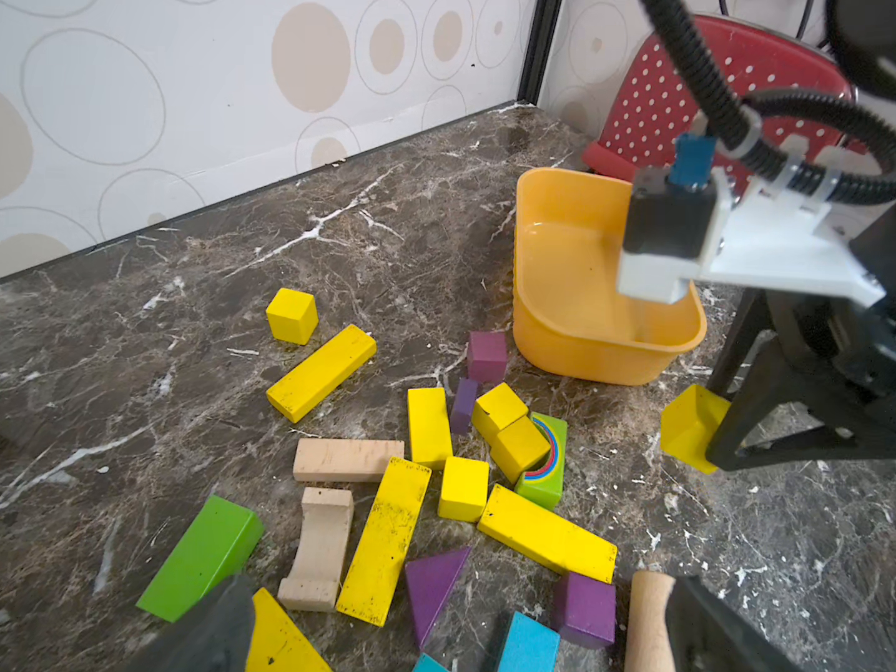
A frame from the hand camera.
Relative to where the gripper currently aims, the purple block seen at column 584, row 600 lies 7.3 centimetres to the right and 14.2 centimetres down.
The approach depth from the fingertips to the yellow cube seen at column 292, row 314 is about 26.3 centimetres.
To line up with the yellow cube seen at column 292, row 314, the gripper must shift left.
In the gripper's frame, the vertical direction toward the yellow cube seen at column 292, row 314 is down.
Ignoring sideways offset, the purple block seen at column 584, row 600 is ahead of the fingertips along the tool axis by 9.8 centimetres.
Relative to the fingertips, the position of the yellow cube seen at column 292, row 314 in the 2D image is higher.
